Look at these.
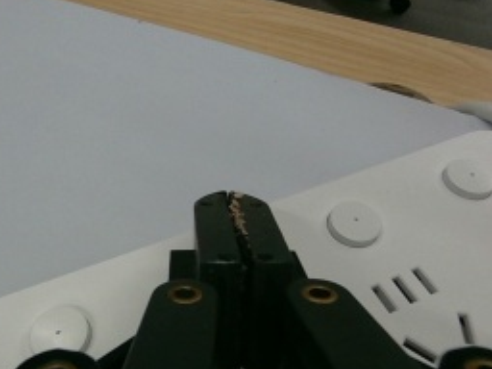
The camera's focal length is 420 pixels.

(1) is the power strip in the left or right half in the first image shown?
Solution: Right.
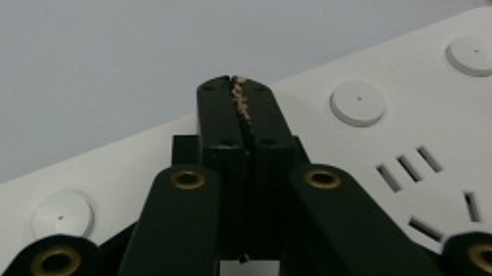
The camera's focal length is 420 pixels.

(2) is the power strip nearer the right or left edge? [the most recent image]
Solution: Right.
